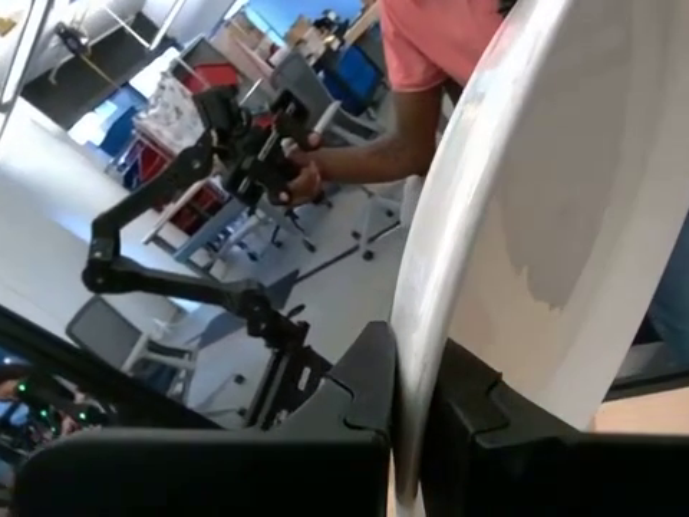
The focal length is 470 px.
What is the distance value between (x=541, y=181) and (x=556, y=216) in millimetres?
17

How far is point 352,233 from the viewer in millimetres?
3504

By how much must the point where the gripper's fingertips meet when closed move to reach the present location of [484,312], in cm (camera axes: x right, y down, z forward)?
(3.2, -0.3, 3.8)

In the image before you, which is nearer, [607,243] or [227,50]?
[607,243]

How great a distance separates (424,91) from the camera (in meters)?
0.790

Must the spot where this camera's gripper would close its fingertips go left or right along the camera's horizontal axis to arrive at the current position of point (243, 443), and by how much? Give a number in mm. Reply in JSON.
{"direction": "left", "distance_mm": 20}

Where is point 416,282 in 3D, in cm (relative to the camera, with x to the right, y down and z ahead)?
(1.3, 0.4, 8.5)

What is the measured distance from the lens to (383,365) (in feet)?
0.260

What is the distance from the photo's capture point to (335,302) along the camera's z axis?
301.0 cm

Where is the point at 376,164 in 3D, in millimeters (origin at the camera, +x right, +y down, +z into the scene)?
(57, -164, 811)

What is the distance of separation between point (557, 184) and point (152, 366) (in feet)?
9.027

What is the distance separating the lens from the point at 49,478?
3.6 centimetres

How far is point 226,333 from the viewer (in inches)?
160.65

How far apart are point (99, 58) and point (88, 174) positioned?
3.217ft

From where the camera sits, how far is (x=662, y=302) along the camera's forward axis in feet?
2.021

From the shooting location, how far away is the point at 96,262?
0.838m

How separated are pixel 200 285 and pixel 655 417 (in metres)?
0.715

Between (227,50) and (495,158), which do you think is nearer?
(495,158)

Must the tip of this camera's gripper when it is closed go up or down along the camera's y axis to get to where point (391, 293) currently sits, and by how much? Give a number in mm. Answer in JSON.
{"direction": "down", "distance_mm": 175}

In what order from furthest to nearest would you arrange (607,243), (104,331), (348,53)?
(348,53)
(104,331)
(607,243)

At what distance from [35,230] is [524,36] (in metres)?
4.472

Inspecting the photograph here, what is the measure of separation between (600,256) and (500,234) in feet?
0.190

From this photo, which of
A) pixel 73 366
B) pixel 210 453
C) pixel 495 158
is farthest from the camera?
pixel 73 366

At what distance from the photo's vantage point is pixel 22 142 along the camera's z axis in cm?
357.2

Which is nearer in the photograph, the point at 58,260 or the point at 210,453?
the point at 210,453

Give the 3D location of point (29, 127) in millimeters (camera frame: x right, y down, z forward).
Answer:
(-2382, -994, 3546)

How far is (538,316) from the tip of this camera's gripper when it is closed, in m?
0.082
